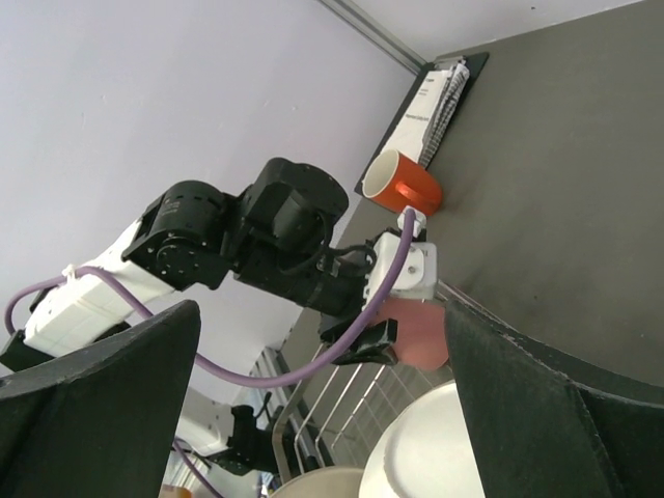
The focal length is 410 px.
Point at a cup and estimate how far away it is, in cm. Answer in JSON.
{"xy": [395, 182], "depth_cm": 57.3}
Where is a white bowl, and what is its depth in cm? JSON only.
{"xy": [422, 459], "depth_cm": 30.4}
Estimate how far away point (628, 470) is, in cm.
6.1
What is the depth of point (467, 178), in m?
0.59
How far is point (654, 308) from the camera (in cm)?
32.9
